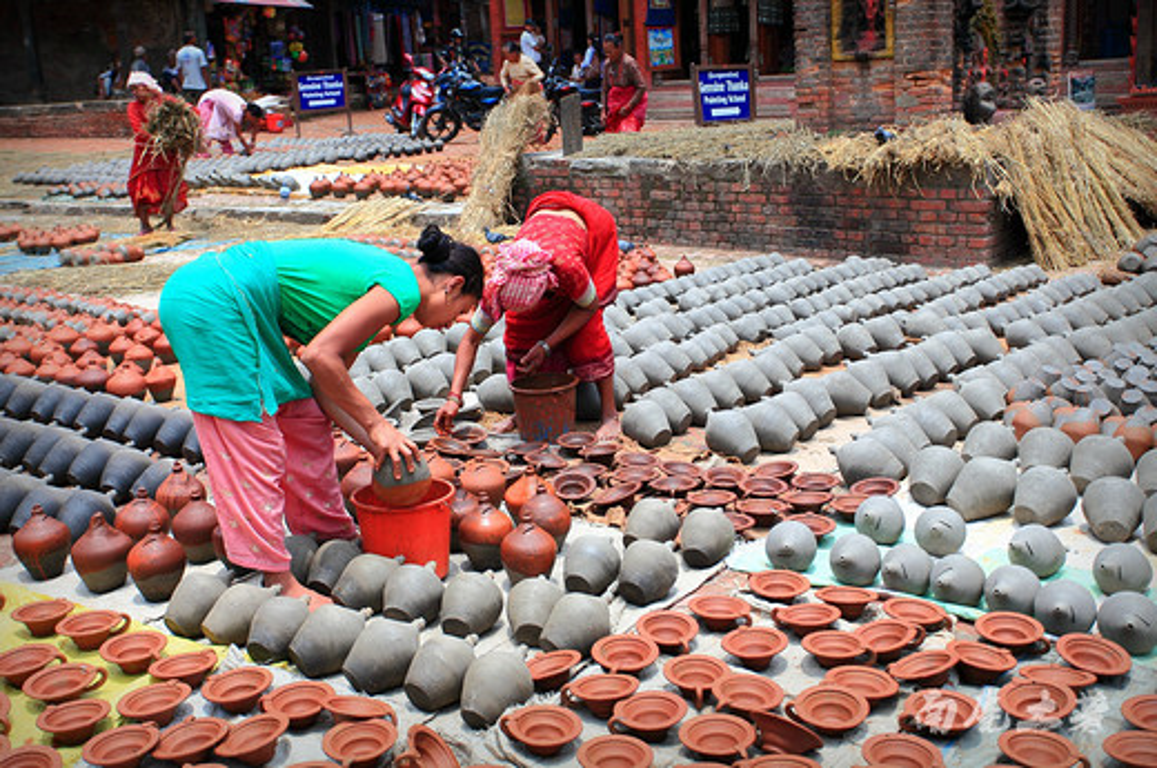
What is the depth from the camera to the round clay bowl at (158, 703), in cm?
288.1
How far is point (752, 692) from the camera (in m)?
2.728
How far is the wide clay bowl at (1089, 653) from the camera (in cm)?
282.4
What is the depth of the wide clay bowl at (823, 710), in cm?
265.6
